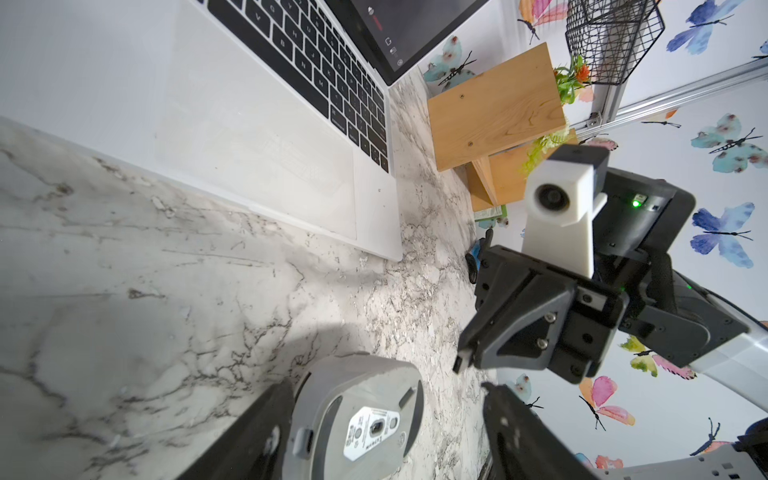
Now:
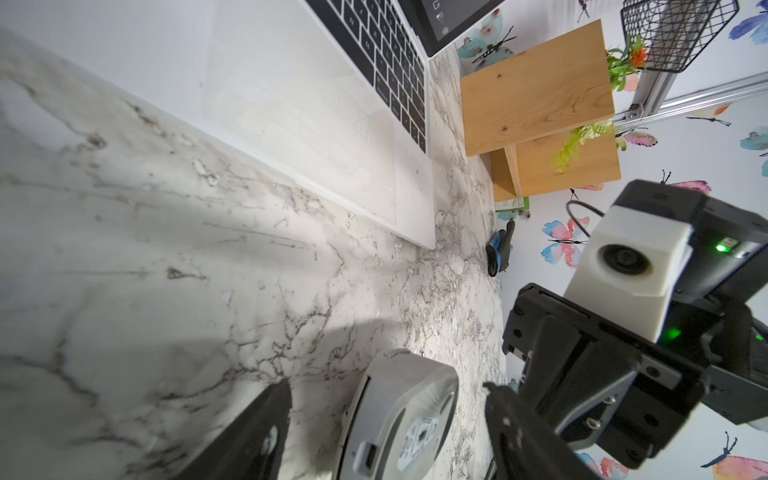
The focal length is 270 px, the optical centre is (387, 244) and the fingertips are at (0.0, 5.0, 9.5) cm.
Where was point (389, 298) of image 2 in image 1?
[354, 308]
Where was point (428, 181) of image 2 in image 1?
[392, 197]
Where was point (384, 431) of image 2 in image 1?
[318, 417]
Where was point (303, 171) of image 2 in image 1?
[257, 199]
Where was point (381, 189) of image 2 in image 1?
[340, 208]
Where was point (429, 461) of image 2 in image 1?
[395, 457]
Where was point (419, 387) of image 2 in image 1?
[359, 378]
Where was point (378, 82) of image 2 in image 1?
[333, 114]
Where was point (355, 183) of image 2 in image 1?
[311, 205]
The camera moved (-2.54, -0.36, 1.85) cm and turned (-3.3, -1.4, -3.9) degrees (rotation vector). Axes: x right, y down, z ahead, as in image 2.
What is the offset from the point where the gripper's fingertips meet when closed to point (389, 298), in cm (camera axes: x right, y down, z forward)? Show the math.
Match in image 1: (354, 308)
Lens distortion: small
Corrected for the turn = (354, 308) rotated by (3.3, 1.4, 3.9) degrees = (357, 290)
Shift in x = 357 - 389 = -32 px
Pixels from centre = 357 - 387 = -30 px
Depth = (focal length * move right - pixels from centre * move ahead) / shift = (270 * (-2.54) - (-30) * 1.85) / (-32) = (-685.8 - (-55.5)) / (-32) = -630.3 / (-32) = 19.7 cm
Right of the camera ~ 0.1 cm
Down from the camera ~ 3.7 cm
Offset = (right, down, depth) - fingertips = (0.1, 3.7, 19.7) - (0.0, 5.0, 9.5) = (0.1, -1.3, 10.2) cm
Would the fingertips close on that exact spot? no
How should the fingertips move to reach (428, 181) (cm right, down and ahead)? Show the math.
Match in image 1: (392, 197)
Lens distortion: small
Corrected for the turn = (392, 197) rotated by (3.3, 1.4, 3.9) degrees = (402, 181)
Shift in x = 402 - 428 = -26 px
Pixels from centre = 402 - 387 = 15 px
Depth = (focal length * move right - pixels from centre * move ahead) / shift = (270 * (-2.54) - 15 * 1.85) / (-26) = (-685.8 - 27.75) / (-26) = -713.55 / (-26) = 27.4 cm
Right of the camera ~ 4.2 cm
Down from the camera ~ -6.1 cm
Offset = (right, down, depth) - fingertips = (4.2, -6.1, 27.4) - (0.0, 5.0, 9.5) = (4.2, -11.1, 17.9) cm
Would the fingertips close on that exact spot? no
